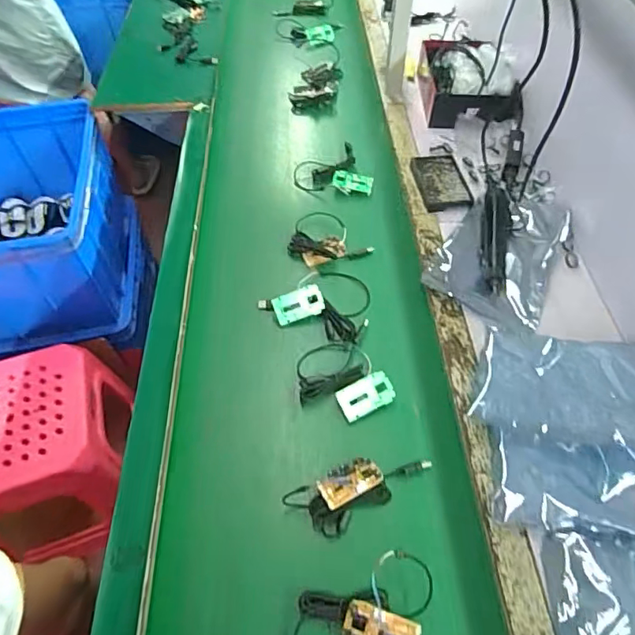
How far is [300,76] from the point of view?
4.005 feet

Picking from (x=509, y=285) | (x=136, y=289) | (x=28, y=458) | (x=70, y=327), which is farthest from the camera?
(x=136, y=289)

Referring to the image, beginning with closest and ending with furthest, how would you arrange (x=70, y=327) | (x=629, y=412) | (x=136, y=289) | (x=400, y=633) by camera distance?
(x=400, y=633), (x=629, y=412), (x=70, y=327), (x=136, y=289)

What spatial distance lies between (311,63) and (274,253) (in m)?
0.615

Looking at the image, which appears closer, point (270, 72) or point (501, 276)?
point (501, 276)

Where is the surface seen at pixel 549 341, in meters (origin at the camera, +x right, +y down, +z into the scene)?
(0.353, 0.029, 0.757)

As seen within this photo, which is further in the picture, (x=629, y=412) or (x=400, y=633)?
(x=629, y=412)

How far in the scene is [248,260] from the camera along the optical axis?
40.39 inches

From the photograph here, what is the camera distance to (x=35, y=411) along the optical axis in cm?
105.5

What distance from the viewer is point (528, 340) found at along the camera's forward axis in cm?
77.1

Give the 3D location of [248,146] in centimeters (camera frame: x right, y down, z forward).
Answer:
(-16.0, -41.0, 111.6)

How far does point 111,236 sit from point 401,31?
870 millimetres

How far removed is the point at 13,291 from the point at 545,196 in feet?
3.701

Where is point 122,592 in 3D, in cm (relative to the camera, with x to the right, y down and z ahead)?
(-22.5, 30.9, 62.4)

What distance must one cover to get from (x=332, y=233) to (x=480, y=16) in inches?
52.91

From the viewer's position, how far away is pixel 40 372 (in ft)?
3.622

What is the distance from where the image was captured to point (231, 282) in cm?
102.6

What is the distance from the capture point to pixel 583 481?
66.1 centimetres

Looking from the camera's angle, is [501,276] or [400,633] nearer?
[400,633]

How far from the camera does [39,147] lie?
128.6cm

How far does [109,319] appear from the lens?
4.011 ft

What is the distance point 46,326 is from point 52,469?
0.355 meters

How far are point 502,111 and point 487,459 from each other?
77.4 centimetres
